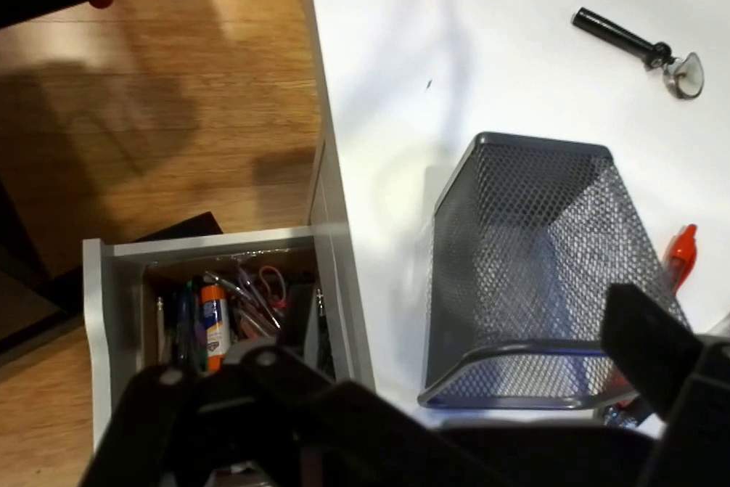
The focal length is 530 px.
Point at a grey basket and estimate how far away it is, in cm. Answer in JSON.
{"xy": [509, 317], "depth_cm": 20.7}
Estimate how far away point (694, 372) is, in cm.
10.3
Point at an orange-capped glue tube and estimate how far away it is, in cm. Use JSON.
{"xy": [215, 322], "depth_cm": 59.6}
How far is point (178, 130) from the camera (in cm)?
112.2
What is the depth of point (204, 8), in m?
1.236
